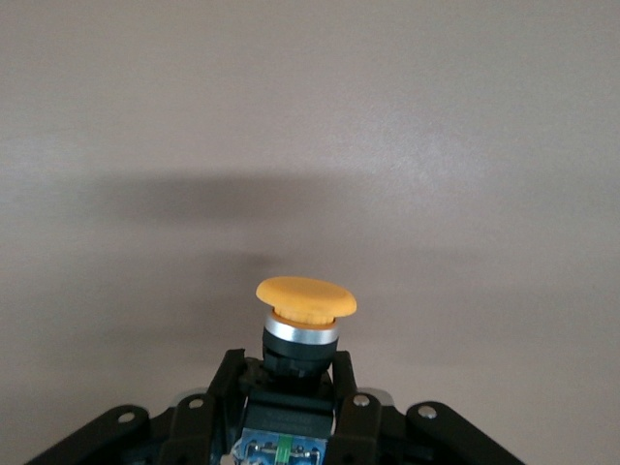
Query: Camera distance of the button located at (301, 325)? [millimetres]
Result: The depth is 134 millimetres.
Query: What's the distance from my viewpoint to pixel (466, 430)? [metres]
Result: Its depth is about 0.100 metres.
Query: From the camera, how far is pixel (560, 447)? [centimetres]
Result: I'd say 25.5 centimetres.
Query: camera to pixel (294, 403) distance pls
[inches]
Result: I'd estimate 5.1 inches.
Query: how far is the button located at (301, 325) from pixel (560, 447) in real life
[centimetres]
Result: Somewhere around 24.1 centimetres.
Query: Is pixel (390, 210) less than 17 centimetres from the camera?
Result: No
